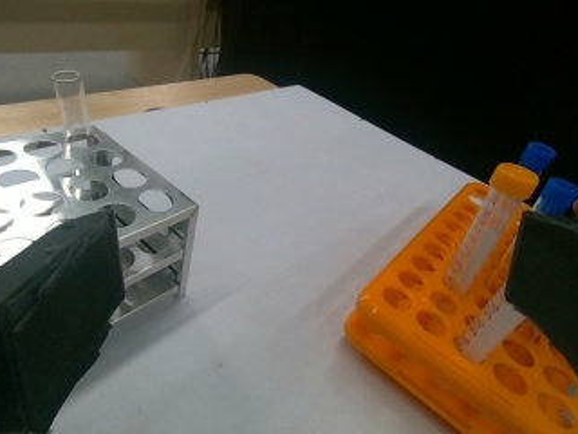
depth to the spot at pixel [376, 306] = 22.2 cm
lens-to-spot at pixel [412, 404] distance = 23.3 cm
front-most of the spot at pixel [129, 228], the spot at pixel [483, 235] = the spot at pixel [129, 228]
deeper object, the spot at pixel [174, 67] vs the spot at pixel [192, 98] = the spot at pixel [174, 67]
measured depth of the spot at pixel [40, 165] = 20.2 cm
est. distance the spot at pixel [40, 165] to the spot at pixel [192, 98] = 37.0 cm
